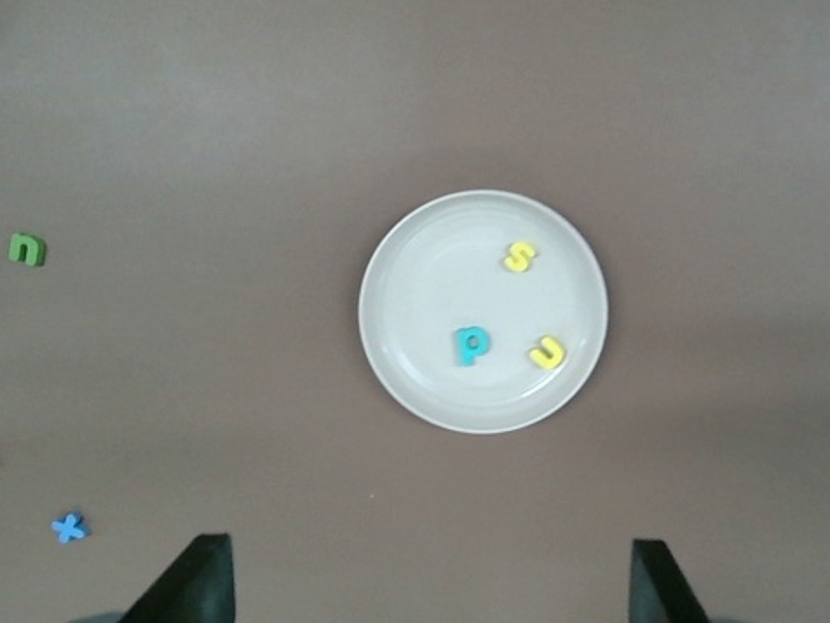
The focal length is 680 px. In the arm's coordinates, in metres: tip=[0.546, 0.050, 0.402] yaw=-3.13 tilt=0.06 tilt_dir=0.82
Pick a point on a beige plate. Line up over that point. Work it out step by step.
Beige plate: pixel (428, 377)
Where the gripper would land: (483, 304)
Offset right in the picture ≈ -0.047 m
Offset up in the picture ≈ -0.061 m
Picture right, in the arm's axes = (cos(yaw), sin(yaw)) = (cos(-3.13), sin(-3.13)) = (-1.000, -0.012)
Picture up, in the arm's axes = (-sin(yaw), cos(yaw)) = (0.012, -1.000)
Move = offset right · picture right + offset up · picture up = -0.047 · (-1.000, -0.012) + (-0.061) · (0.012, -1.000) = (0.046, 0.062) m
Goal = tip + move = (0.546, 0.050) + (0.046, 0.062) = (0.592, 0.112) m
Length of the move = √(0.046² + 0.062²) = 0.077 m
Lined up to begin with (within 0.02 m)? 0.077 ≥ 0.02, so no
